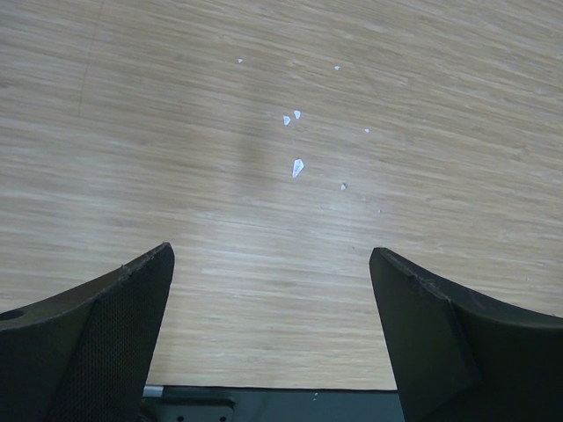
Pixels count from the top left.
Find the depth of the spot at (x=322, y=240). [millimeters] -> 322
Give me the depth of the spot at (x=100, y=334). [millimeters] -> 87
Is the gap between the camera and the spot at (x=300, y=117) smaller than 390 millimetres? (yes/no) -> yes
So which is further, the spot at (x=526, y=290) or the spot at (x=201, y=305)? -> spot at (x=526, y=290)
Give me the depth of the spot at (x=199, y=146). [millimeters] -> 281
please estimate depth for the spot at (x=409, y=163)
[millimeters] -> 323
